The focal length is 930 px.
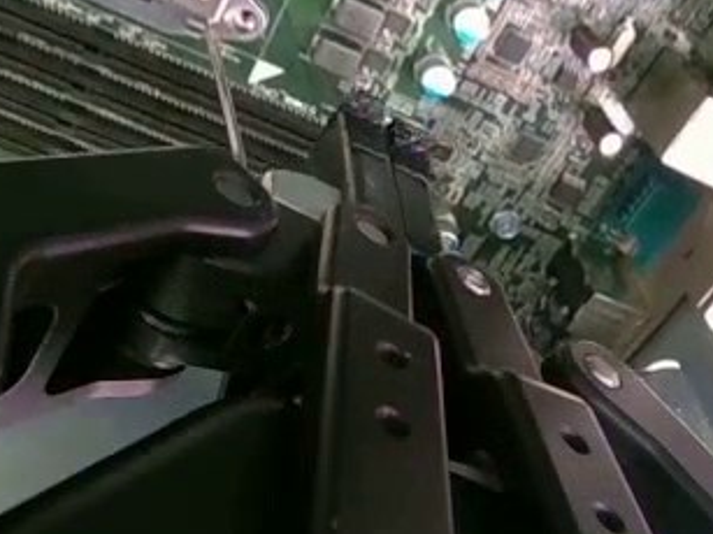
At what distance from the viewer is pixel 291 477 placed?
0.078 meters

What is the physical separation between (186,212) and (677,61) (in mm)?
148

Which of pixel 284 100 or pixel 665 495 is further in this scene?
pixel 284 100

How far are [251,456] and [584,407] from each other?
1.56 inches

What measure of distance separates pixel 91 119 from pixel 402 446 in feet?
0.524

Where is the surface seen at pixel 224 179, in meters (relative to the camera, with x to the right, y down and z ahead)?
(-0.016, -0.011, 0.111)

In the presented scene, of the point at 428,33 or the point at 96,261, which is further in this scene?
the point at 428,33

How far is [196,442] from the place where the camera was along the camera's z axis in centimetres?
8.0

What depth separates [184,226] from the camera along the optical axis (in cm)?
10.0

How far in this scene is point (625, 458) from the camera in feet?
0.359

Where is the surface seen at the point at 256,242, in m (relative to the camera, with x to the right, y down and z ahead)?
(-0.012, -0.003, 0.107)

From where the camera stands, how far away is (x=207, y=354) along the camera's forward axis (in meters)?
0.109

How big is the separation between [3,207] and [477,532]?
5.4 centimetres

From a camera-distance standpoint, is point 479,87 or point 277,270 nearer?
point 277,270

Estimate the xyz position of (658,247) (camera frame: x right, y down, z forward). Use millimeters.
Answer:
(74, -5, 232)

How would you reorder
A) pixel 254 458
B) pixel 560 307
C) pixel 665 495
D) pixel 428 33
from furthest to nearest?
pixel 560 307 > pixel 428 33 > pixel 665 495 > pixel 254 458

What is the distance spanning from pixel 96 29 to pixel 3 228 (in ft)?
0.436

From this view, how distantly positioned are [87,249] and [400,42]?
136 mm

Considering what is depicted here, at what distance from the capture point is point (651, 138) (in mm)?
207

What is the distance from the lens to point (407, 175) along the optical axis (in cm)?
14.4

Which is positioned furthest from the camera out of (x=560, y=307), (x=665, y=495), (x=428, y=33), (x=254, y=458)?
(x=560, y=307)

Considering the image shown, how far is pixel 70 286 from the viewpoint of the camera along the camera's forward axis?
0.091 m

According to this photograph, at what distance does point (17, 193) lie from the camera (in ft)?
0.294
